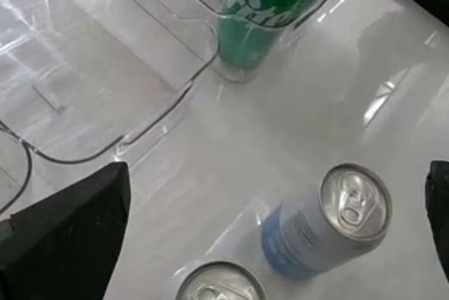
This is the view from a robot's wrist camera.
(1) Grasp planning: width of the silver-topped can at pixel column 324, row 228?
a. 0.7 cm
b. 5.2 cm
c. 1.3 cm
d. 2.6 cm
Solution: b
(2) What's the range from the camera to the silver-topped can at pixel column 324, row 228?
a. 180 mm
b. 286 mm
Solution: b
